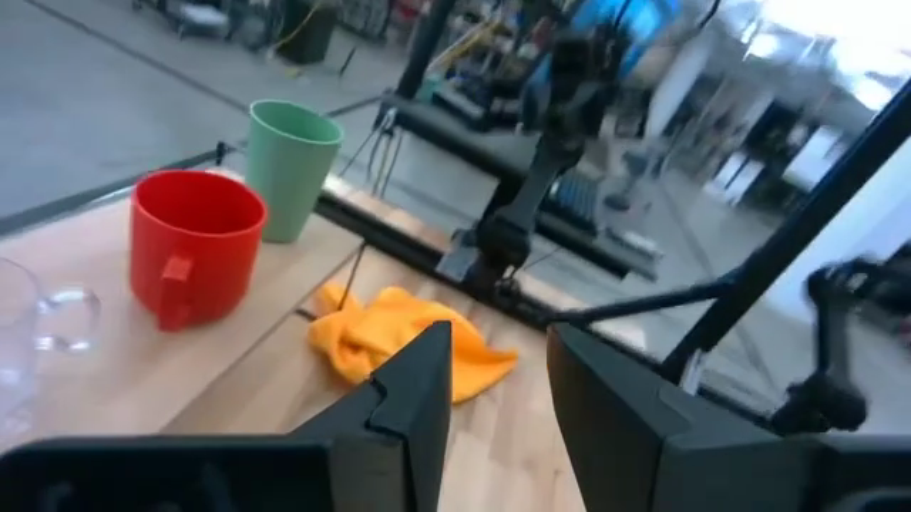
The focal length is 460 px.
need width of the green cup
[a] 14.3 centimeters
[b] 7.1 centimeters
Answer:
b
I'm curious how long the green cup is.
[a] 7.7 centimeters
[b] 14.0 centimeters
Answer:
b
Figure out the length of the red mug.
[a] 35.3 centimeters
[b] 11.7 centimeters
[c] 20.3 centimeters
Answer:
b
